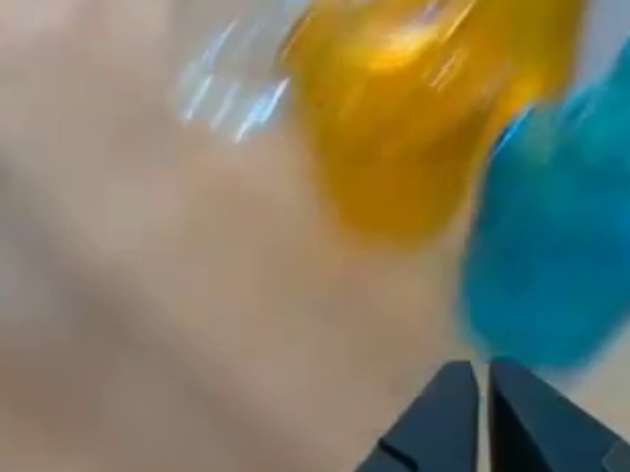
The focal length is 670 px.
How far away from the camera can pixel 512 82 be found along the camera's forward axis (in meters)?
0.22

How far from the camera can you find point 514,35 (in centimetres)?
21.8

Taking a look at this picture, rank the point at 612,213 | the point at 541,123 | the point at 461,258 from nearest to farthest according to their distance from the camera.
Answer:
1. the point at 612,213
2. the point at 541,123
3. the point at 461,258

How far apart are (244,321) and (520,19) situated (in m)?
0.15

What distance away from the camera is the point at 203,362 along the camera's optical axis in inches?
9.86

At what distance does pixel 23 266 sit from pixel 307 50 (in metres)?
0.19

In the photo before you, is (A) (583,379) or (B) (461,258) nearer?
(A) (583,379)

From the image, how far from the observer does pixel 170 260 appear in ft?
0.90

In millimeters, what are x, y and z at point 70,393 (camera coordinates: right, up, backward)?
(-102, -67, -296)

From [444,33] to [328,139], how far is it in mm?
51

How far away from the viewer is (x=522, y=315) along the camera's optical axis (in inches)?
8.30

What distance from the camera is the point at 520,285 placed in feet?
0.67

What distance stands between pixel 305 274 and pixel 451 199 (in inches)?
2.56

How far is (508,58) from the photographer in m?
0.22

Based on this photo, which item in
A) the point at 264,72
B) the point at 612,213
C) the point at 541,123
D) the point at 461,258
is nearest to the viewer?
the point at 612,213

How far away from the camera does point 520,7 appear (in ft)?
0.71

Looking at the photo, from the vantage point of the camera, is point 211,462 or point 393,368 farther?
point 211,462

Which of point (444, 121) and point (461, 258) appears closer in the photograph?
point (444, 121)

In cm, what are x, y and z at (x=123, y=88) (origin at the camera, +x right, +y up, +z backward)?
(-8.5, 6.6, -32.2)

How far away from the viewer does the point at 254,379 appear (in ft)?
0.81

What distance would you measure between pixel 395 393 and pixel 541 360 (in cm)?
5.4

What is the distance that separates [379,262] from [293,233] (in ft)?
0.12

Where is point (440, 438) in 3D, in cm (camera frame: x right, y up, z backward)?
(1.4, -2.3, -7.3)
